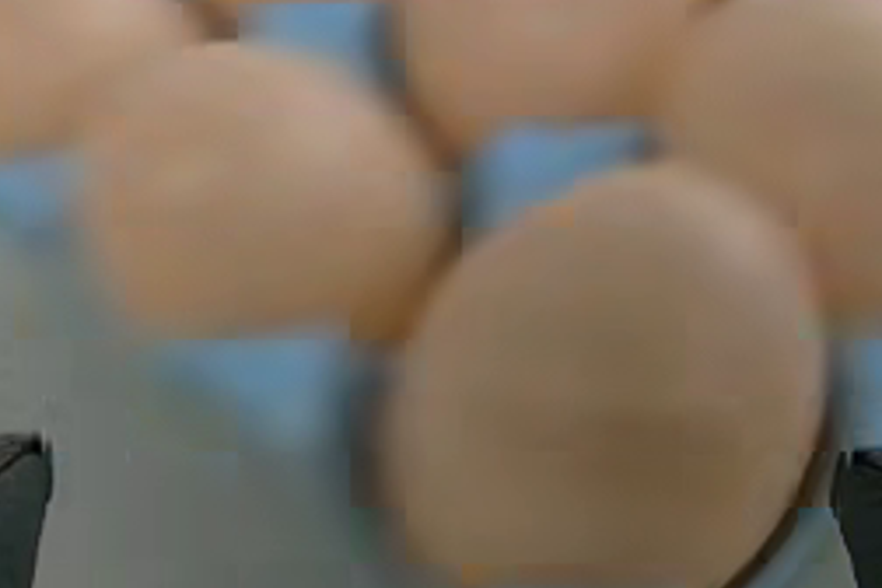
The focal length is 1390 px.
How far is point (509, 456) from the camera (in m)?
0.115
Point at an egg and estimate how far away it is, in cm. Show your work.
Pixel: (603, 414)
Endpoints: (397, 378), (824, 385)
Size in the image = √((824 - 397)² + (385 - 378)²) = 427 px
Real size ≈ 3.7 cm
Depth = focal length × real size / size in the image = 1390 × 3.7 / 427 = 12.0 cm
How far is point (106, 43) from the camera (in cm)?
16.9
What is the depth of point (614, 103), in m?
0.149
